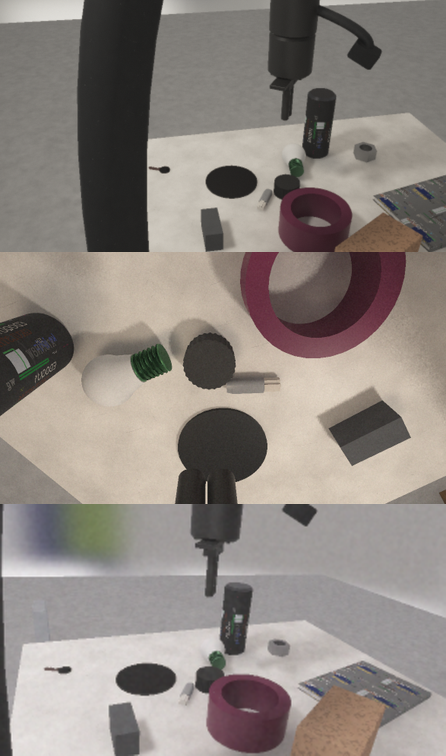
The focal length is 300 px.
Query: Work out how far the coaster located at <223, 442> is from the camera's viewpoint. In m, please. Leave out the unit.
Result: 0.308
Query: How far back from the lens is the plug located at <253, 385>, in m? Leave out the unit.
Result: 0.276
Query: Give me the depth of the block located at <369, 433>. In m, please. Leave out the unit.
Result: 0.273
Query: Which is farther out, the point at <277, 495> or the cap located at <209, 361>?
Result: point at <277, 495>
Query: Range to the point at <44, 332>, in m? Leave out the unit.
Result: 0.230
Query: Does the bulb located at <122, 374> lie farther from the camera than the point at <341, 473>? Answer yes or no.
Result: no
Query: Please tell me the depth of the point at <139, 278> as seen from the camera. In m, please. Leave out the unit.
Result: 0.250
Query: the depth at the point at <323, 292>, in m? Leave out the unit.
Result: 0.258
